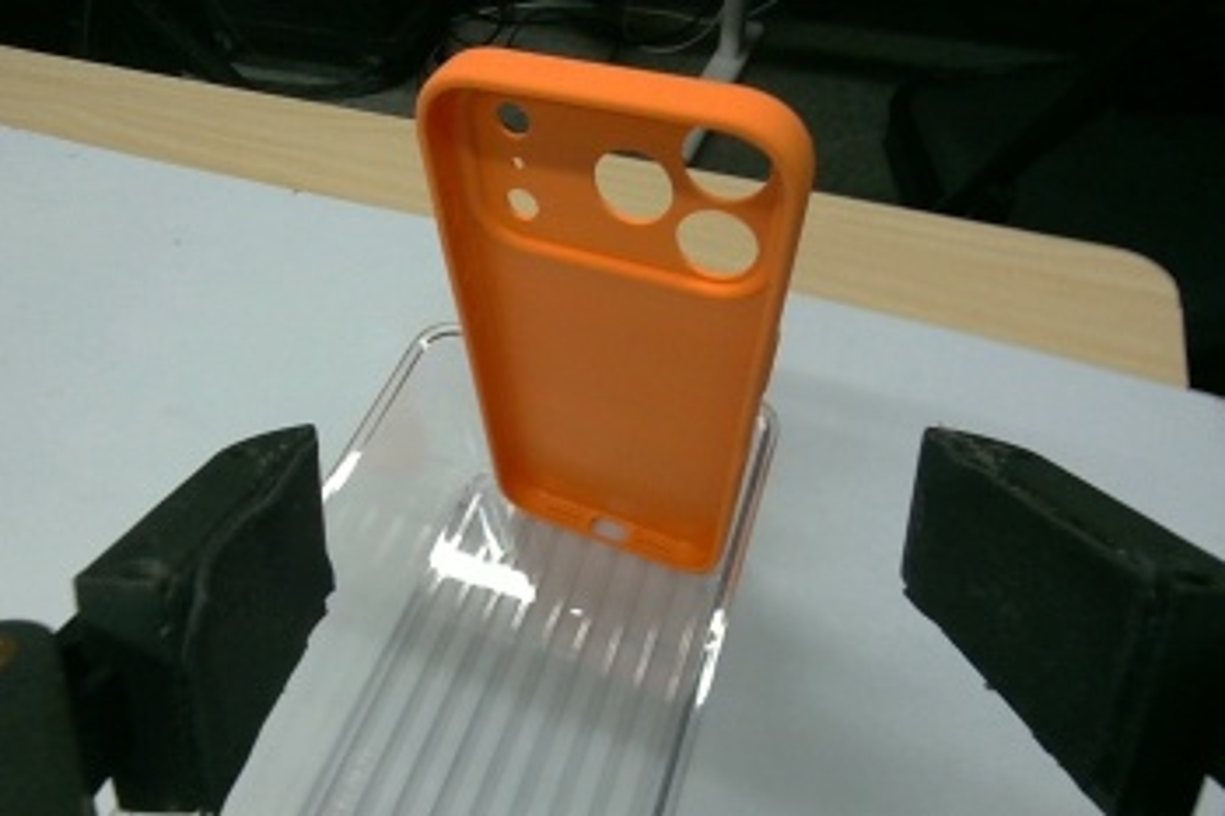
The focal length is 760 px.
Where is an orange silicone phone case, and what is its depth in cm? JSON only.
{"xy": [617, 323], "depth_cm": 17.9}
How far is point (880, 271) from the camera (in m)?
0.343
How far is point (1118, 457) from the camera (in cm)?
25.6
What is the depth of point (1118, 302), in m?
0.323
